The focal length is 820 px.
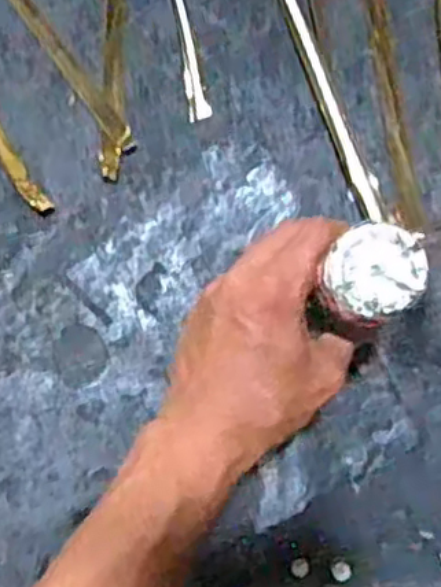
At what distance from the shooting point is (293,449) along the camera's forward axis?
545 mm

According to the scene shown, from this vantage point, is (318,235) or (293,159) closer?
(318,235)

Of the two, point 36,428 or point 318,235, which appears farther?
point 36,428

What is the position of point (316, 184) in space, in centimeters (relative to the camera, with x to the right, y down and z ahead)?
(6.6, -7.6, 57.2)

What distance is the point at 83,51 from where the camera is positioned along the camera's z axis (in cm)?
57.1

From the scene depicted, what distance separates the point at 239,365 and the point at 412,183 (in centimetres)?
24.5

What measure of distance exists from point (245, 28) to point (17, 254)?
0.229m

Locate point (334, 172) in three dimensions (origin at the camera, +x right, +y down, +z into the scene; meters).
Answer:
(0.079, -0.085, 0.573)

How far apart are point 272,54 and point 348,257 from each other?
0.236 meters

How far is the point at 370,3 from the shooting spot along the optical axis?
589mm

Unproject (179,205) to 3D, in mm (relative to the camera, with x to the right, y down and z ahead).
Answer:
(-28, -60, 549)

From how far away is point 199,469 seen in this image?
0.371 metres

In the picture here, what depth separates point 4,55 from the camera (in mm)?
569

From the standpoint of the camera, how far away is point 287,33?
1.898ft

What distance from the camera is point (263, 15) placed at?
1.905ft

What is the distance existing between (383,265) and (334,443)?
18.5cm

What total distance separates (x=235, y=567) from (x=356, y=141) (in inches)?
11.64

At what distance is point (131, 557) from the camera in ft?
1.138

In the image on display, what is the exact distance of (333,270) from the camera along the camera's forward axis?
1.313 feet

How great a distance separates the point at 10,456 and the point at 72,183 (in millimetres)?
186

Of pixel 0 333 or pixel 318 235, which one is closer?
pixel 318 235
